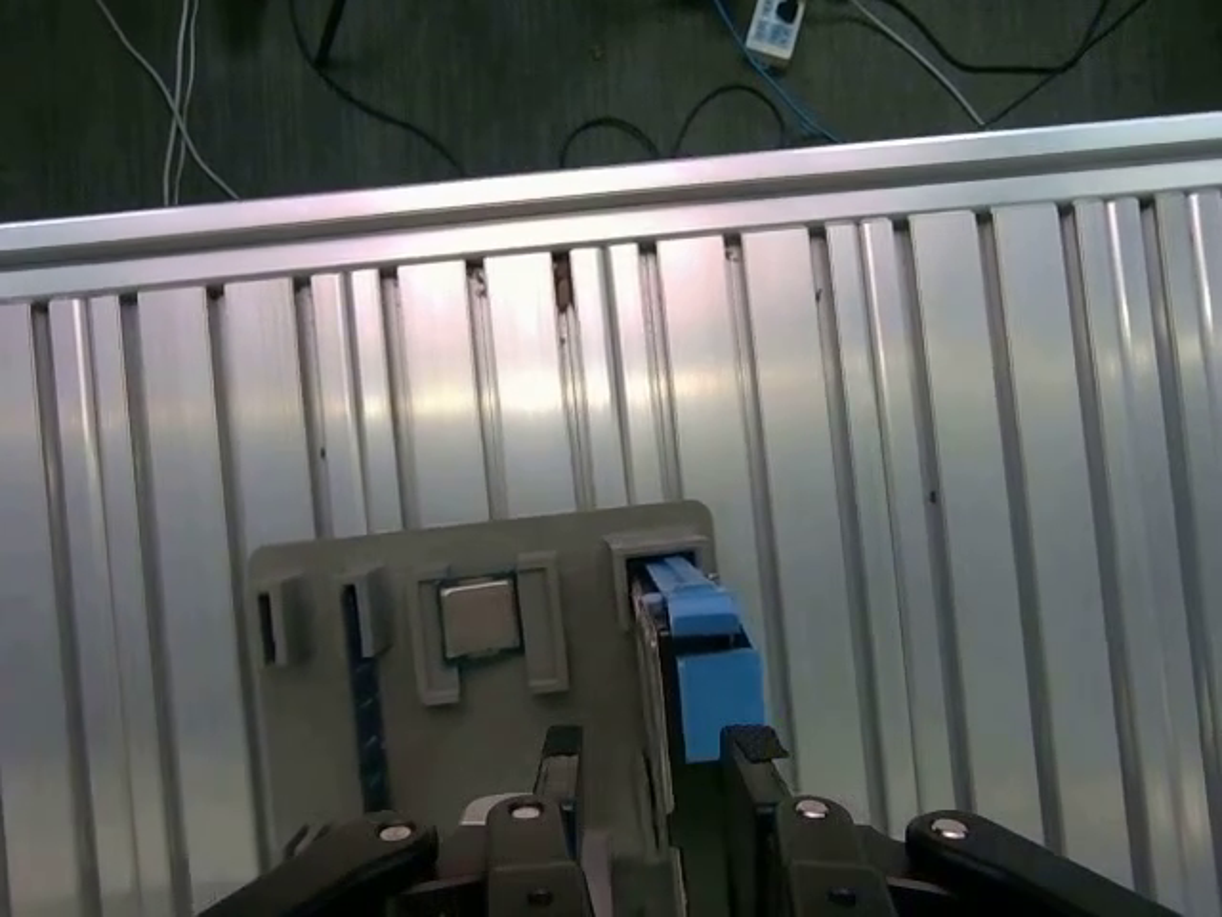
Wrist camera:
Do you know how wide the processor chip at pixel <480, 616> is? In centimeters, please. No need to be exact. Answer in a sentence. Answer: To fit around the processor chip at pixel <480, 616>, the fingers should spread 3 centimeters.
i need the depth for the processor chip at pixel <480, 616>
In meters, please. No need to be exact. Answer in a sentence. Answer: The estimated depth of the processor chip at pixel <480, 616> from the camera is 0.33 meters.
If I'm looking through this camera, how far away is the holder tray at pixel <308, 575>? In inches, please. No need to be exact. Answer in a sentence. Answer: In camera coordinates, the holder tray at pixel <308, 575> has a depth of 13 inches.
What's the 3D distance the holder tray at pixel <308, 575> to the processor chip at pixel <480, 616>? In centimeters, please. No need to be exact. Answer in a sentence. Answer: The distance from the holder tray at pixel <308, 575> to the processor chip at pixel <480, 616> is 8 centimeters.
